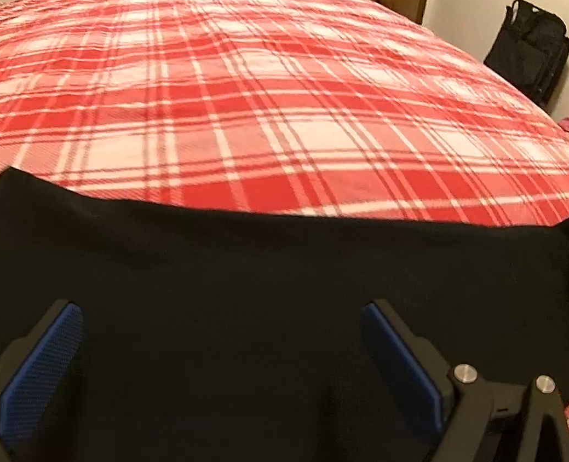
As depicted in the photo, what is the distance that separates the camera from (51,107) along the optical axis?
0.855 ft

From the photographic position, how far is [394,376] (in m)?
0.09

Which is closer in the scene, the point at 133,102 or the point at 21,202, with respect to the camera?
the point at 21,202

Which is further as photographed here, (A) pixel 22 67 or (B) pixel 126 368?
(A) pixel 22 67

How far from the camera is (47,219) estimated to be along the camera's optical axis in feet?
0.48

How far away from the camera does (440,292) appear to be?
0.18 meters

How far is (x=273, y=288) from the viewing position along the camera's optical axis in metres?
0.16

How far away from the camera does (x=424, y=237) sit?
20.2cm

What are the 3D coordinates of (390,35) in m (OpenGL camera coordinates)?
(0.258, 0.421, -0.631)

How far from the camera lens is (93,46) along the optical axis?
39.1 cm

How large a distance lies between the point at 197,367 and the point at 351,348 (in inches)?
2.73

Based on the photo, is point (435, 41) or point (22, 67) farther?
point (435, 41)

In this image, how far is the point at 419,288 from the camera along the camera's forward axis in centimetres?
17.7

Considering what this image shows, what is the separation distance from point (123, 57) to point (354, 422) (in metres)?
0.47

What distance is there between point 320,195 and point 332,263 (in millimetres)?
64

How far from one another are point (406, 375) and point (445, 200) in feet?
0.67

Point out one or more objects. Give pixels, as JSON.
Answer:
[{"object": "black bag", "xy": [530, 53]}]

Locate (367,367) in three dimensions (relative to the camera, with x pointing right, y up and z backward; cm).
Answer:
(4.0, -6.2, -14.2)
